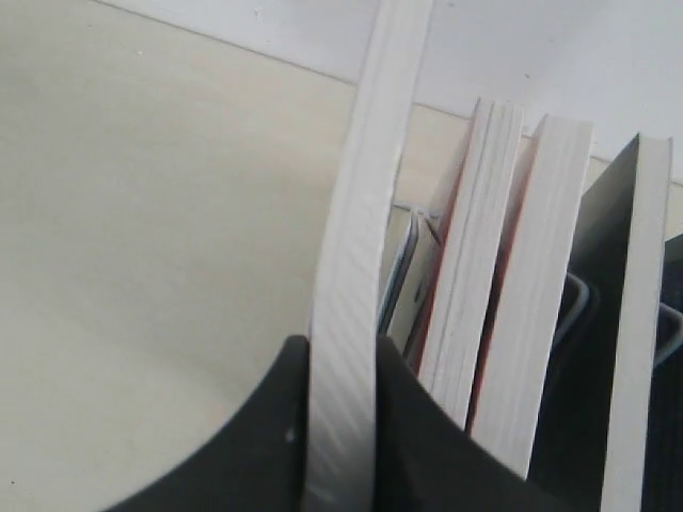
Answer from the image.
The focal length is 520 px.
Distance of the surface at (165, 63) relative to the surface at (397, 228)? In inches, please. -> ~9.4in
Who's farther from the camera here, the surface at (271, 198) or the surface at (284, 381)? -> the surface at (271, 198)
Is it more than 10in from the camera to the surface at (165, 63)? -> yep
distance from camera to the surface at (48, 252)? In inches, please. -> ~15.2in
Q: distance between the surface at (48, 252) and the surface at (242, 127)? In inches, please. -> ~6.7in
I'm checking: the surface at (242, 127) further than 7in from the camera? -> yep
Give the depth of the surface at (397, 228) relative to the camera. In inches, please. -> ~15.6in
